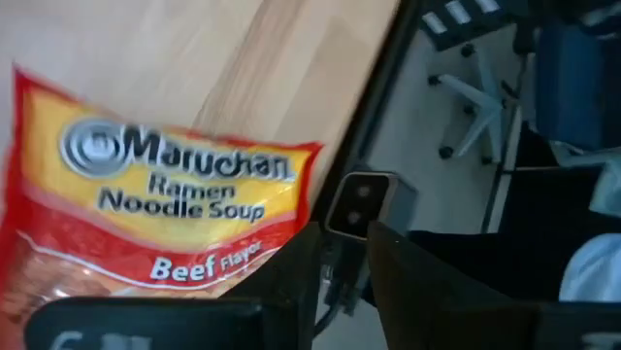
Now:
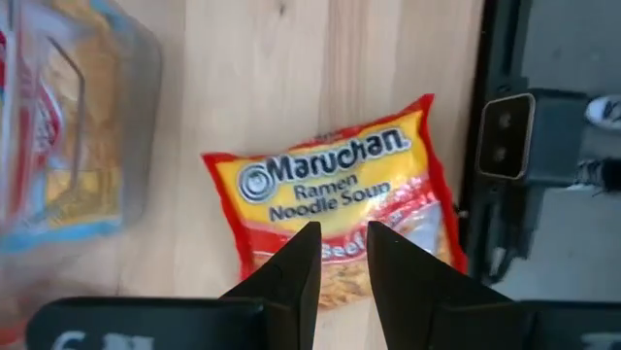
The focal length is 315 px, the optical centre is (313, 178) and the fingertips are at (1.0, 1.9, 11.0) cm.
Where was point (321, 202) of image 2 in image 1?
[180, 205]
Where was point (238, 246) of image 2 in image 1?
[3, 231]
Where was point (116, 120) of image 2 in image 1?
out of view
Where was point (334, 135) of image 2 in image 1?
[218, 138]
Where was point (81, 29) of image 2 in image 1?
out of view
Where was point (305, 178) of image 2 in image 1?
[170, 169]
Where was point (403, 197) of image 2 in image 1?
[270, 229]
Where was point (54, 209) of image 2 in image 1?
out of view
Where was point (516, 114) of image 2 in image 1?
[374, 189]
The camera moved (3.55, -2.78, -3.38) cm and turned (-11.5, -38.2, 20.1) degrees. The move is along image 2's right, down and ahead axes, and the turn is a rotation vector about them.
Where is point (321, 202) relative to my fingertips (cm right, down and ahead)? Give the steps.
Same point in image 1: (180, 205)
Lens distortion: small
Without the rotation = (180, 205) rotated by (11.5, 38.2, -20.1) degrees = (401, 146)
Parallax in x = 401 − 321 = 80 px
Pixels from centre = 401 − 313 = 88 px
Depth = (focal length × move right − pixels from centre × move ahead) / parallax = (315 × 3.55 − 88 × (-3.38)) / 80 = (1118.25 − (-297.44)) / 80 = 1415.69 / 80 = 17.7 cm
Right of the camera = (x − centre x) × depth / focal length = (321 − 313) × 17.7 / 315 = 0.4 cm
Down from the camera = (y − centre y) × depth / focal length = (202 − 178) × 17.7 / 315 = 1.3 cm
Offset = (right, down, depth) − fingertips = (0.4, 1.3, 17.7) − (1.0, 1.9, 11.0) = (-0.6, -0.6, 6.7) cm
Between the fingers? no
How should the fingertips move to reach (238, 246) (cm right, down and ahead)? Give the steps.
Same point in image 1: (3, 231)
Lens distortion: small
Without the rotation = (3, 231) rotated by (11.5, 38.2, -20.1) degrees = (293, 203)
Parallax in x = 293 − 238 = 55 px
Pixels from centre = 293 − 313 = -20 px
Depth = (focal length × move right − pixels from centre × move ahead) / parallax = (315 × 3.55 − (-20) × (-3.38)) / 55 = (1118.25 − 67.6) / 55 = 1050.65 / 55 = 19.1 cm
Right of the camera = (x − centre x) × depth / focal length = (238 − 313) × 19.1 / 315 = -4.5 cm
Down from the camera = (y − centre y) × depth / focal length = (246 − 178) × 19.1 / 315 = 4.1 cm
Offset = (right, down, depth) − fingertips = (-4.5, 4.1, 19.1) − (1.0, 1.9, 11.0) = (-5.5, 2.2, 8.1) cm
Between the fingers? no
